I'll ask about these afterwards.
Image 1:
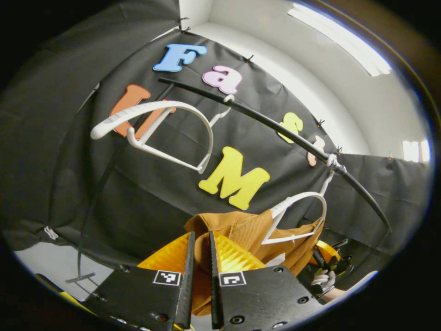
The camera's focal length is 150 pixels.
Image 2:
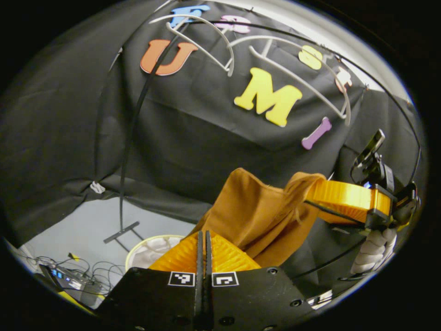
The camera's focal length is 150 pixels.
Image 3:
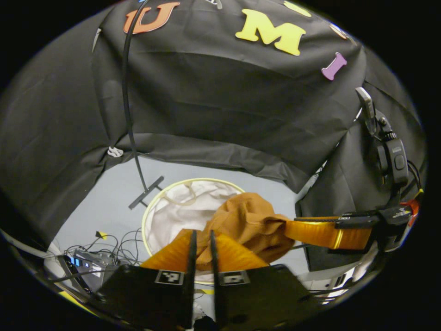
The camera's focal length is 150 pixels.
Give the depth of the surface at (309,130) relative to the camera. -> 75.7 centimeters from the camera.
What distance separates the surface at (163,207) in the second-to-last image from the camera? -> 105.6 centimeters or so.
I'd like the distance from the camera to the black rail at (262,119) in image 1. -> Somewhere near 25.5 centimeters.
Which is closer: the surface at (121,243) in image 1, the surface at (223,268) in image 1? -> The surface at (223,268) in image 1 sits closer.
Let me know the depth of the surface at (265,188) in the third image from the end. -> Roughly 79.3 centimeters.
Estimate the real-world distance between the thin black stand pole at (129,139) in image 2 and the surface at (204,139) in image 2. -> approx 40.6 centimeters
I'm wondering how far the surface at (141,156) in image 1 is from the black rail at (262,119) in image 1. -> Roughly 52.8 centimeters.
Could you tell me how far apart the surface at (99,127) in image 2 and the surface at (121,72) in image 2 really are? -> Straight line: 40.5 centimeters.
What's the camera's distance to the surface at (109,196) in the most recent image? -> The surface at (109,196) in the most recent image sits about 85.2 centimeters away.
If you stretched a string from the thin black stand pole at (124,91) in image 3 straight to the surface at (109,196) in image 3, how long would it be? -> It comes to 90.7 centimeters.
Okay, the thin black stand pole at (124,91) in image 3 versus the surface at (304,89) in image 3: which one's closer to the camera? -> The nearer one is the thin black stand pole at (124,91) in image 3.
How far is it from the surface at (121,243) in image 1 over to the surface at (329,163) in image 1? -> Just about 103.6 centimeters.
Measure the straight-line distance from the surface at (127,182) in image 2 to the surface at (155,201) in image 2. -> I'd say 27.9 centimeters.
